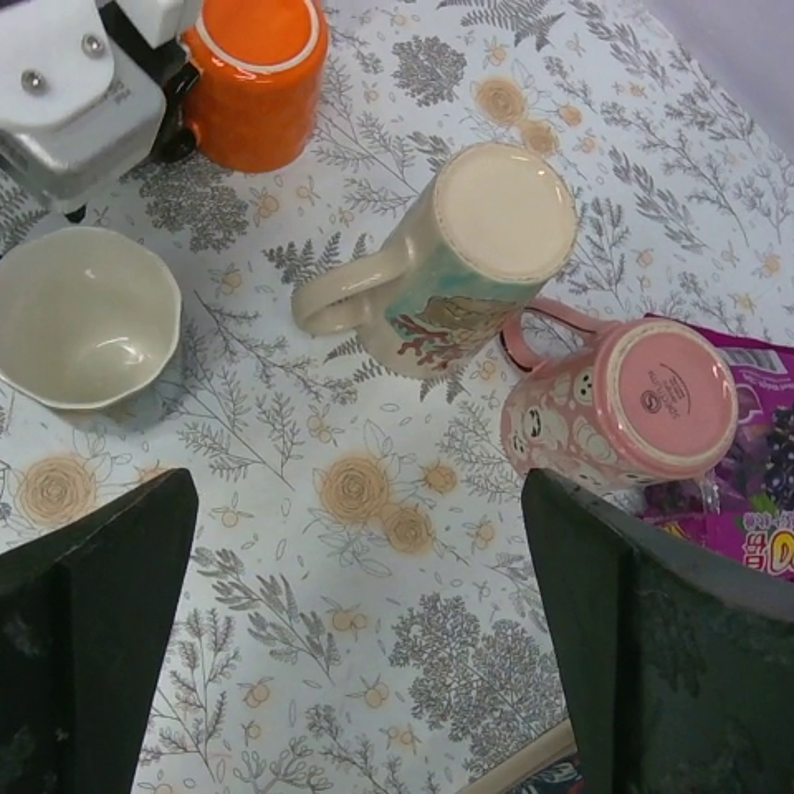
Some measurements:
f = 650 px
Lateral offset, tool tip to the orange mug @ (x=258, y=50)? left: 5.4 cm
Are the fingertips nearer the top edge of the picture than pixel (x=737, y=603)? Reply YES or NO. YES
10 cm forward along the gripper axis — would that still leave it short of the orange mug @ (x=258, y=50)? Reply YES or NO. YES
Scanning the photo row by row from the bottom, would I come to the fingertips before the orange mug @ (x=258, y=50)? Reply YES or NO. YES
